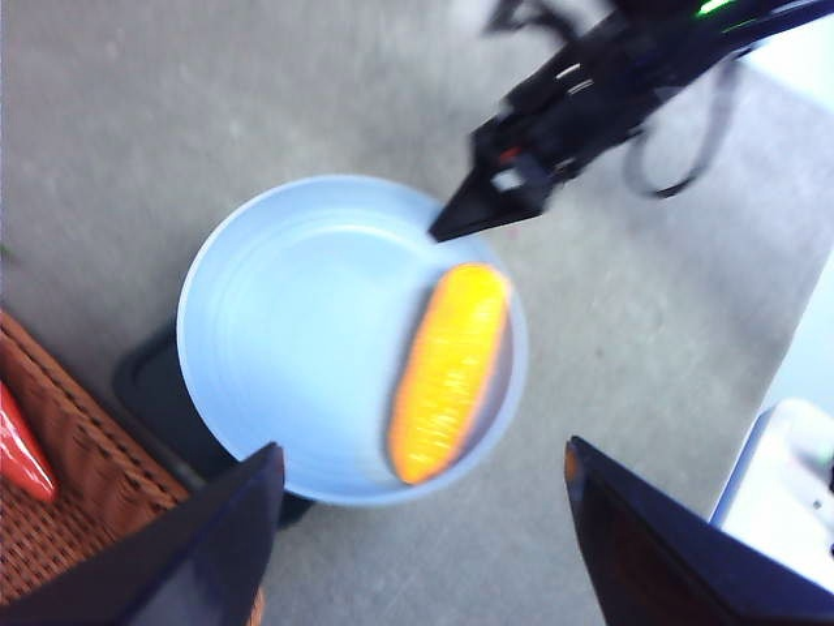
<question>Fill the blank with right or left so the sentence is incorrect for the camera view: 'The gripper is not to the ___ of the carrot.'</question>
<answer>Right</answer>
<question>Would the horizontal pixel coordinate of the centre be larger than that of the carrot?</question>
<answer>Yes</answer>
